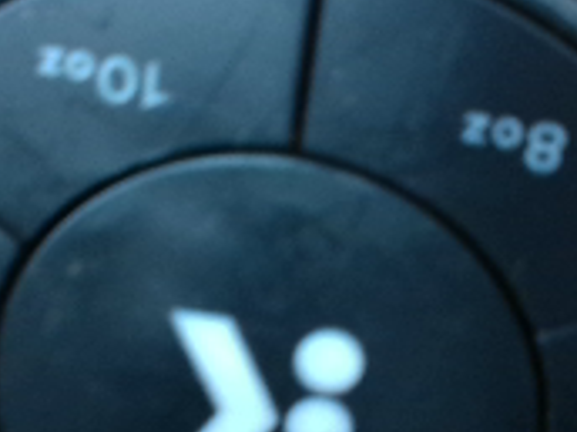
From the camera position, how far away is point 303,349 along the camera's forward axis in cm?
7.1

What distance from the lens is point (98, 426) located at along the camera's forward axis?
7.5 cm

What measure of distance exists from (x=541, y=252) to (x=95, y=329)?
0.031 meters

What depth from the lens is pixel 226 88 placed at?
65 mm

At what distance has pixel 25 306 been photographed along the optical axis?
0.237ft

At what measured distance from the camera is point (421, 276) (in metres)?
0.068

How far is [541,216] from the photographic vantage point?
65 millimetres

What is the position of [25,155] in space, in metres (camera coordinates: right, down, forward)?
(-0.018, -0.004, 0.068)

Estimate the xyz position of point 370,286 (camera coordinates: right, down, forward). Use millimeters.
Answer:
(5, 5, 69)

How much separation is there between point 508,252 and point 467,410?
12 millimetres

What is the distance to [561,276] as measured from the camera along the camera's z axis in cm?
6.7

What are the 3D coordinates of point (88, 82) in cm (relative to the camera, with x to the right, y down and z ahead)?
(-1.3, -0.9, 6.6)

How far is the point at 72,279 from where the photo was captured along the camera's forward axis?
0.233ft

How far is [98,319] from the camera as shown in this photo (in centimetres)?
7.2
